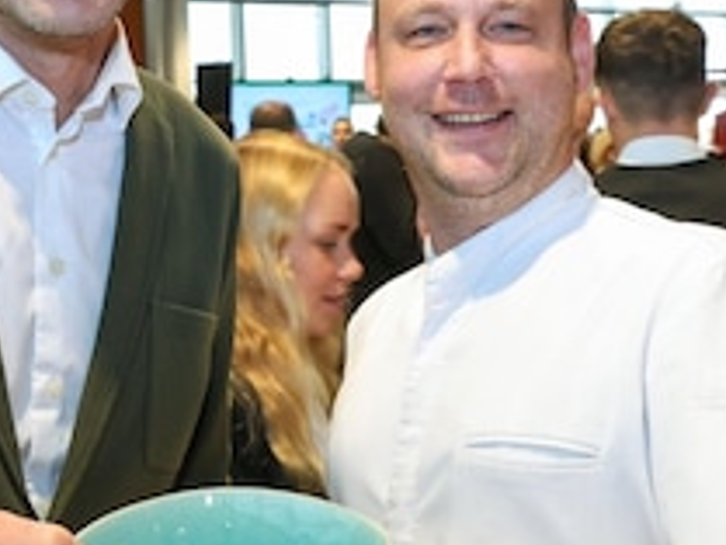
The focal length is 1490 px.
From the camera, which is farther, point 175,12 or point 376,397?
point 175,12

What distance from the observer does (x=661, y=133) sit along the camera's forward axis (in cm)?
356

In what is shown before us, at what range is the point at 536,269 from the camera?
1.36m

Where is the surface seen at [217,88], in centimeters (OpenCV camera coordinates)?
(-57, -72, 581)

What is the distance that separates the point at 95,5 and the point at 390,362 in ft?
1.48

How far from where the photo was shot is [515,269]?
1382 mm

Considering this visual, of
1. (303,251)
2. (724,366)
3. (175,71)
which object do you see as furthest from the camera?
(175,71)

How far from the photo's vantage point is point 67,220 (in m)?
1.32

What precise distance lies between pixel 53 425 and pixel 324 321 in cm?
146

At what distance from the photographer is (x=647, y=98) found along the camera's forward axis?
3533 mm

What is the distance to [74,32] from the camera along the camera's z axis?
1248 mm

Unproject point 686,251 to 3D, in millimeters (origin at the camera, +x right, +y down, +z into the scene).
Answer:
(271, -19, 1292)

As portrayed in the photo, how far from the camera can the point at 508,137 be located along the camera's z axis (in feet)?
4.47

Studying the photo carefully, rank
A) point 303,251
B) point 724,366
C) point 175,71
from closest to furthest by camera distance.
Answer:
point 724,366 → point 303,251 → point 175,71

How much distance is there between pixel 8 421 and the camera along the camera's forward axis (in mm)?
1189

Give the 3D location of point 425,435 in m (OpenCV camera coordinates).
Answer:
(0.05, 0.15, 1.36)

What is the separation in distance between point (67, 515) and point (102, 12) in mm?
423

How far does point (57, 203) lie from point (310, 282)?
141 cm

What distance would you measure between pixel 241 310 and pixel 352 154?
247cm

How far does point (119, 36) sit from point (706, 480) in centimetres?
67

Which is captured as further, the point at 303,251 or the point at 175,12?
the point at 175,12

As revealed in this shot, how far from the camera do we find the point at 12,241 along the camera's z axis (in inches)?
50.4
